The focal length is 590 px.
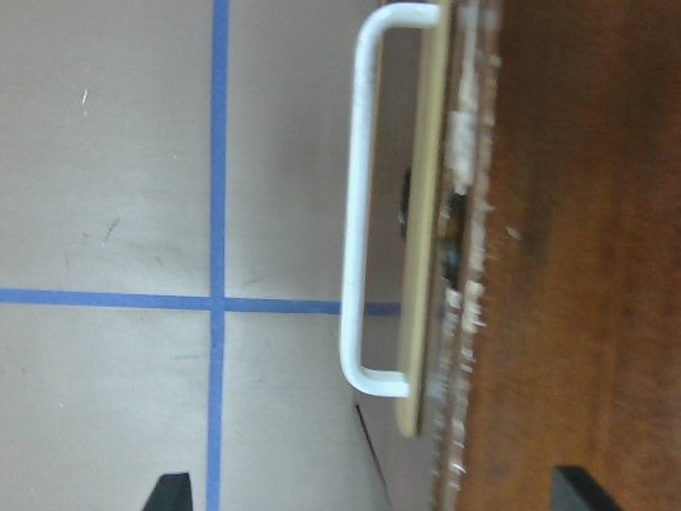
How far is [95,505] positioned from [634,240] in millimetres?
412

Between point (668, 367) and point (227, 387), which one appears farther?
point (227, 387)

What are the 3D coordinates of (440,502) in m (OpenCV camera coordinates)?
(0.039, 0.096, 0.226)

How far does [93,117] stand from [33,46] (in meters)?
0.053

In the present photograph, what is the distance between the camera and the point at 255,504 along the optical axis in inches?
17.74

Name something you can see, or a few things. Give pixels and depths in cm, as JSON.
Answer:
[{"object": "tan backplate", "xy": [422, 219], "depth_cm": 23.1}, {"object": "white bar handle", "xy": [353, 219], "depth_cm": 26.5}]

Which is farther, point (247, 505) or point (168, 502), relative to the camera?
point (247, 505)

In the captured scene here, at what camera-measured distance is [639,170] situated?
0.205m

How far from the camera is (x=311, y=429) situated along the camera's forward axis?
17.42 inches

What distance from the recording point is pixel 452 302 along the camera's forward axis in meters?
0.215

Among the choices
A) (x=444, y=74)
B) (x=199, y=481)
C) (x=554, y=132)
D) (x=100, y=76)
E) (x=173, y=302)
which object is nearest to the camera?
(x=554, y=132)

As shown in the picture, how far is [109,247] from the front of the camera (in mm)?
392

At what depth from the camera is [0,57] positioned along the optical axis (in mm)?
357

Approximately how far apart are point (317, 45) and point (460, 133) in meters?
0.206

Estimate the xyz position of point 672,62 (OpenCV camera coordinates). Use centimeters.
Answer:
(10.9, -6.3, 19.8)

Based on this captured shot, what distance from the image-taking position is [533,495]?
0.748ft

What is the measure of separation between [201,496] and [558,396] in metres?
0.320

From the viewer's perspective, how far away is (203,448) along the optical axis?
0.434m
